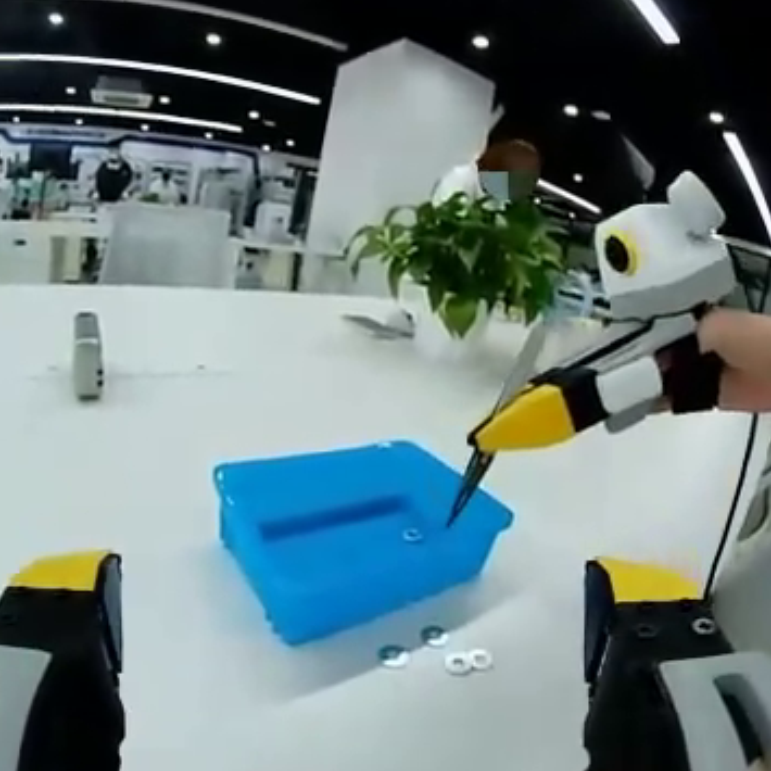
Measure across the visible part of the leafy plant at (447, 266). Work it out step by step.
Real size ≈ 32.4 cm
Endpoints: (386, 279), (557, 245)
Size in pixels = sqrt((557 - 386)^2 + (279 - 245)^2) = 174 px
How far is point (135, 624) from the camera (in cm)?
19.3
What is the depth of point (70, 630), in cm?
6.1
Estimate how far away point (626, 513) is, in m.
0.380
